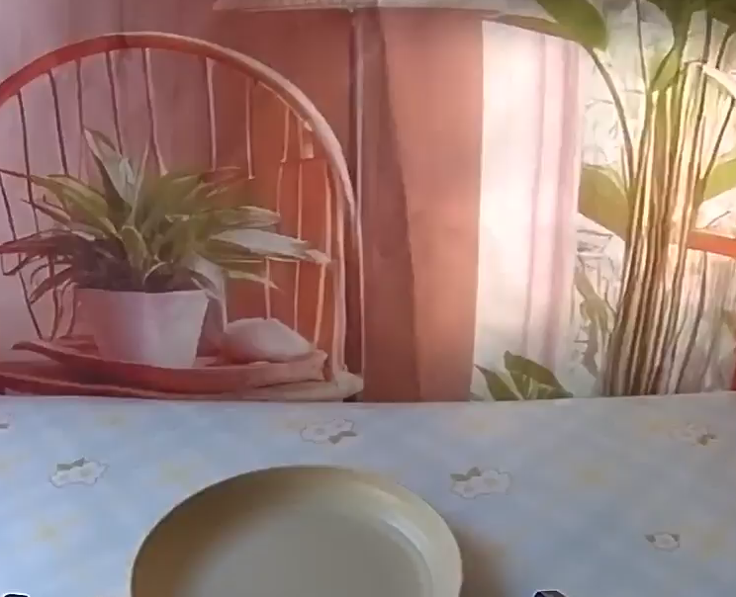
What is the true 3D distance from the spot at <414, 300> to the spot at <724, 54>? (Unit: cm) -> 38.6
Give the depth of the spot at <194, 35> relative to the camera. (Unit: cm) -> 60.7
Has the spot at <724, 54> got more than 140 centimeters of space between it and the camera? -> Nope.
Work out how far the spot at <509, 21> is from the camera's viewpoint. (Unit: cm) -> 60.1
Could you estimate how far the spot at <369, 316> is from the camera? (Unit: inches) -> 28.2
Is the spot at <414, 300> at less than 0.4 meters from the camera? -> Nope.
